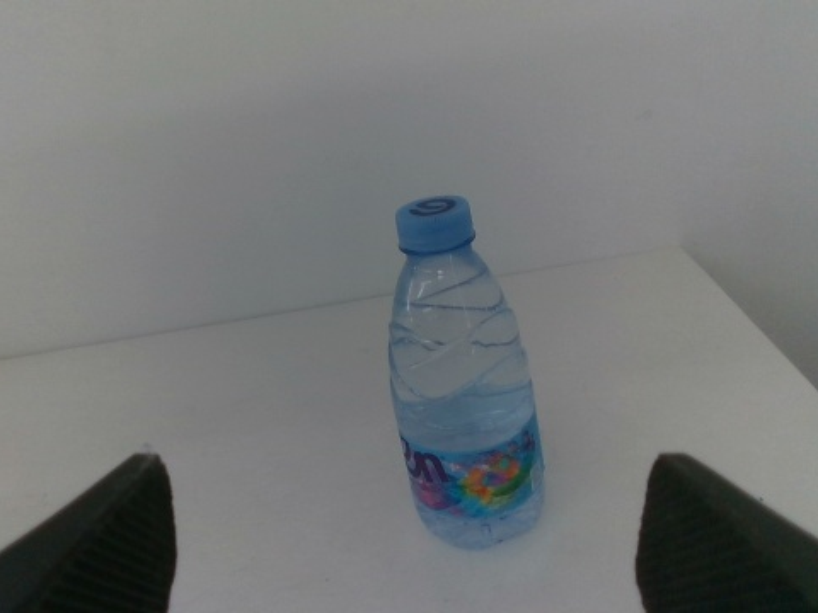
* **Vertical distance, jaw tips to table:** 7 inches
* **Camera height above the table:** 10 inches
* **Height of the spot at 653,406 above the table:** 0 inches
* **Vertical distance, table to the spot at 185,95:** 8 inches
